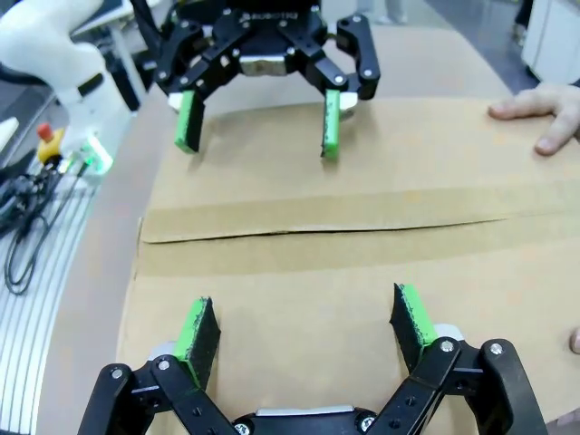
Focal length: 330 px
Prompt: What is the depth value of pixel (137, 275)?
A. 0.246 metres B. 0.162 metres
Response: B. 0.162 metres

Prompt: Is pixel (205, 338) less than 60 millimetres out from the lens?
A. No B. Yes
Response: A. No

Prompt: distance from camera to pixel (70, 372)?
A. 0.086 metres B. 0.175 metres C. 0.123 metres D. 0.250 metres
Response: D. 0.250 metres

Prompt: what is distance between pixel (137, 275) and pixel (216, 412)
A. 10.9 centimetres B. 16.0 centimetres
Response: A. 10.9 centimetres

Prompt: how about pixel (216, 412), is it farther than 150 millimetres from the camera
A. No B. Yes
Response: A. No

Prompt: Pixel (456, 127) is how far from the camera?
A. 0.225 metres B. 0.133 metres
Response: A. 0.225 metres

